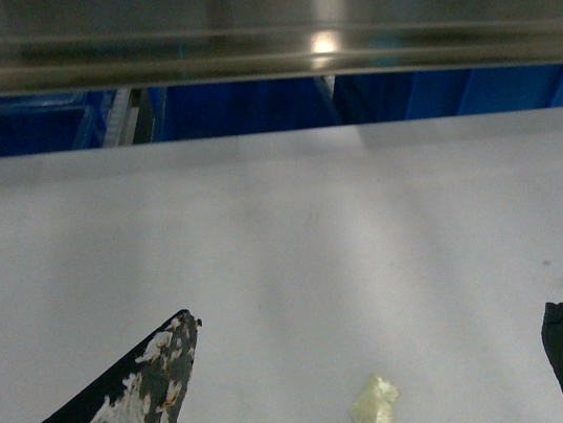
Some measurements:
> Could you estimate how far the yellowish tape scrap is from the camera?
0.241m
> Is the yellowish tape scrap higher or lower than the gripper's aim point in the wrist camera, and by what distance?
0.142m down
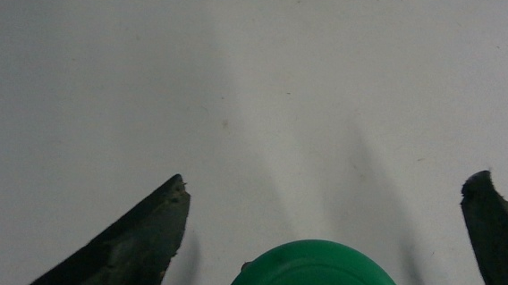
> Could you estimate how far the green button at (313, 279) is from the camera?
0.075m
